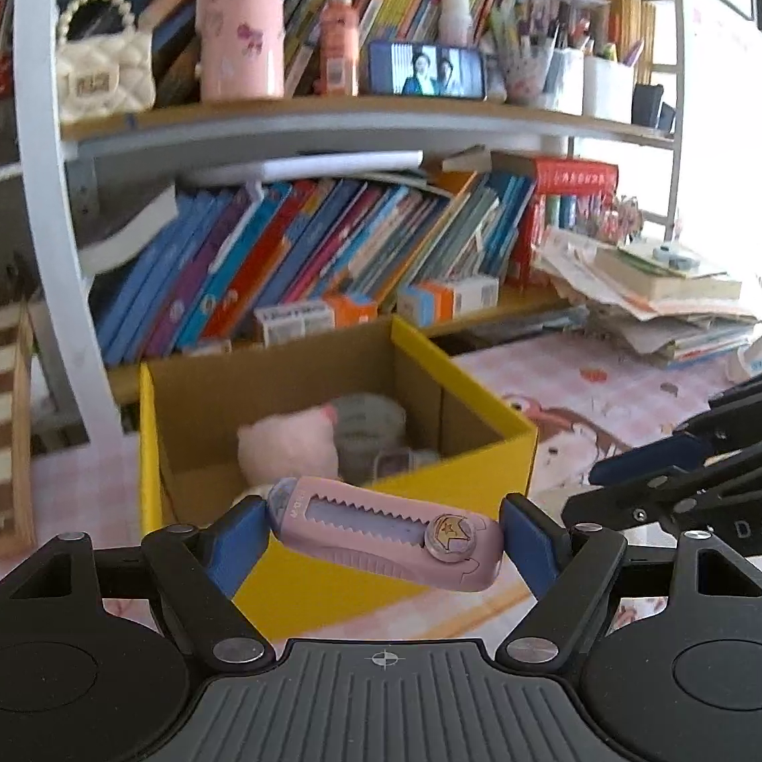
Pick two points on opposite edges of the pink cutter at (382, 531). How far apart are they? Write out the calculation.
Physical size ~ 2.4 cm
Edge pixels: (373, 574), (390, 495)
Apparent size = sqrt((390 - 373)**2 + (574 - 495)**2) = 81 px
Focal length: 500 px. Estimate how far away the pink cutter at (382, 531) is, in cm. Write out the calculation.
Depth = focal length * physical size / apparent size = 500 * 2.4 / 81 = 14.8 cm
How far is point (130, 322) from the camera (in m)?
0.532
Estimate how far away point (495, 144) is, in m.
0.841
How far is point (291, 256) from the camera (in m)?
0.589
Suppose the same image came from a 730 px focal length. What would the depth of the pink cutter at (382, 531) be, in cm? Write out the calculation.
Depth = focal length * physical size / apparent size = 730 * 2.4 / 81 = 21.6 cm
